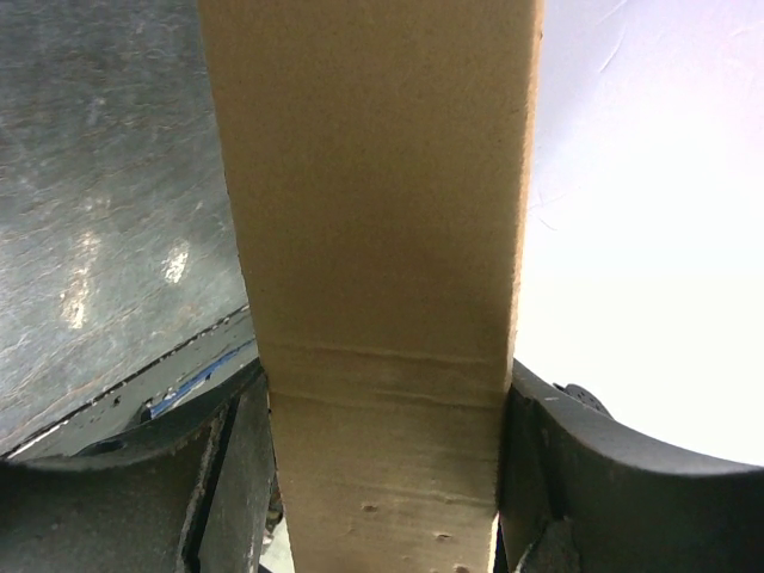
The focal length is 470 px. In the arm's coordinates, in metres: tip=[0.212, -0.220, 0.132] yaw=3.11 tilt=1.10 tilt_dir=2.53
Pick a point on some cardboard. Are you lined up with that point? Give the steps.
Cardboard: at (375, 122)
Spot straight below the gripper: (70, 159)
Error right in the image ≈ 0.028 m
Error up in the image ≈ 0.079 m
Image right, in the arm's axes = (cos(yaw), sin(yaw)) = (cos(3.11), sin(3.11)) = (-1.000, 0.032)
Image up, in the arm's axes = (-sin(yaw), cos(yaw)) = (-0.032, -1.000)
Move = error right × image right + error up × image up = 0.028 × (-1.000, 0.032) + 0.079 × (-0.032, -1.000) = (-0.031, -0.078) m
Goal = tip + move = (0.212, -0.220) + (-0.031, -0.078) = (0.181, -0.298) m
Length of the move = √((-0.031)² + (-0.078)²) = 0.084 m
Lined up (within 0.02 m)? 0.084 ≥ 0.02, so no
